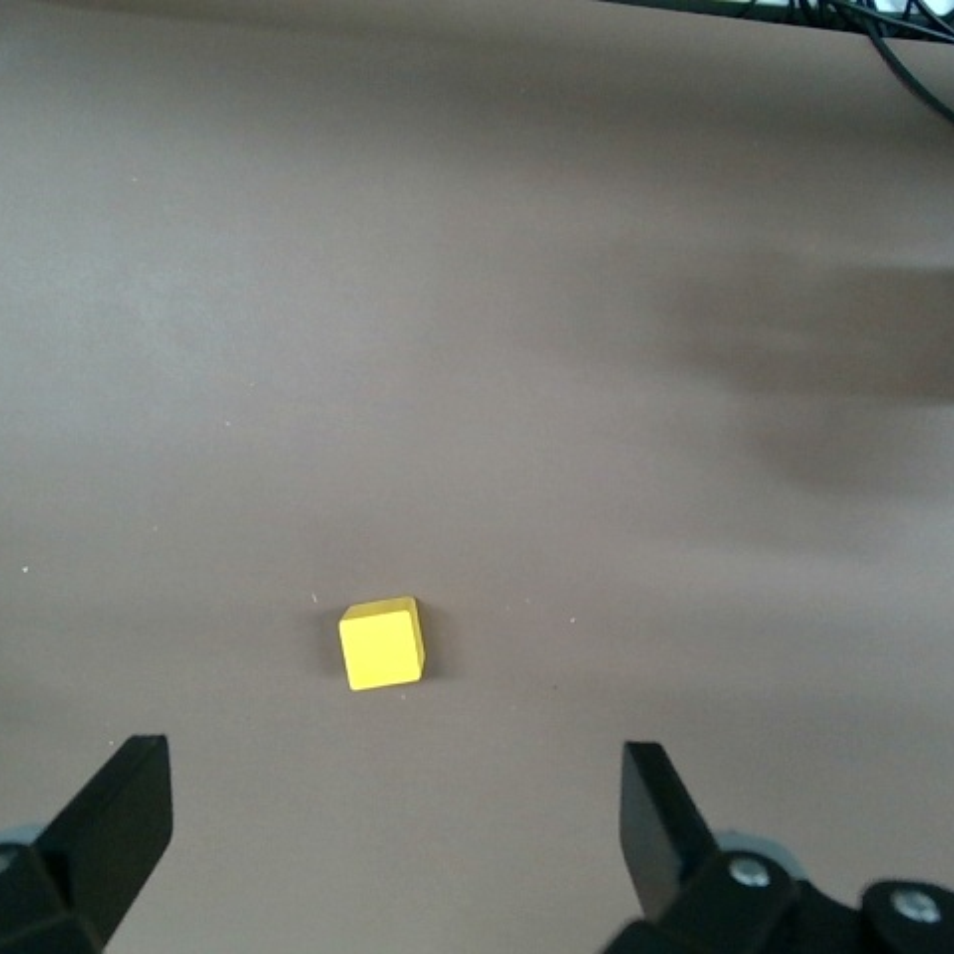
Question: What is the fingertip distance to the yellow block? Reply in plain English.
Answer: About 0.358m.

